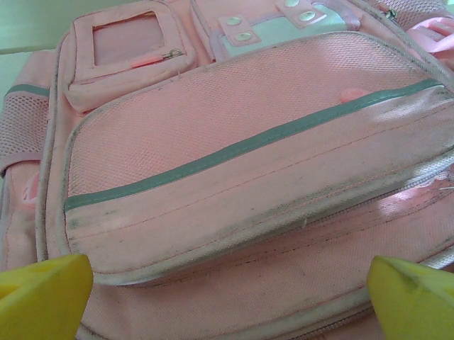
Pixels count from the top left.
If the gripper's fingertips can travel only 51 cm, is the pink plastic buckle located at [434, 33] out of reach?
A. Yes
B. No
B.
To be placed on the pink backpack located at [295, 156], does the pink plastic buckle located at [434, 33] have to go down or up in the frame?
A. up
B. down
B.
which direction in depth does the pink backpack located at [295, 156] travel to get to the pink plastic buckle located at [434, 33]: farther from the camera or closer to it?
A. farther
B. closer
A.
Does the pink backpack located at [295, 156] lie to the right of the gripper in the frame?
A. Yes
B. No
A.
